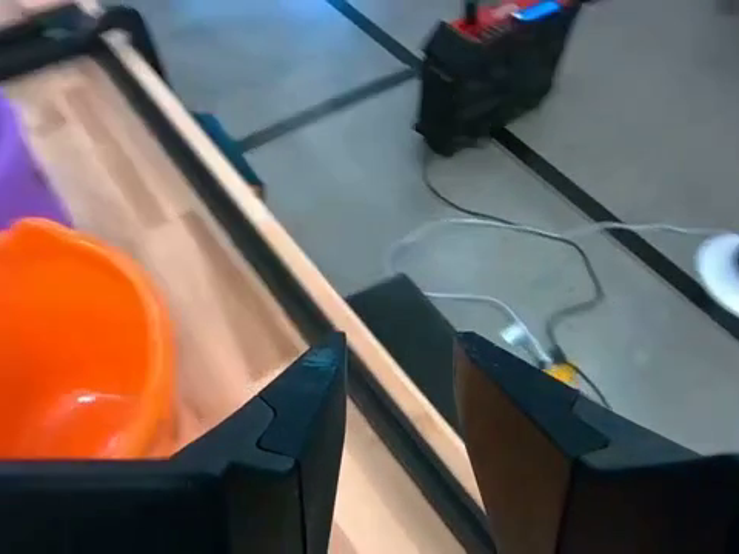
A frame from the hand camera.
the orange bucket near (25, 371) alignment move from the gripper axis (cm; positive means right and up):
-21.8, -10.7
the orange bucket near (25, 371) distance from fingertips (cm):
29.5
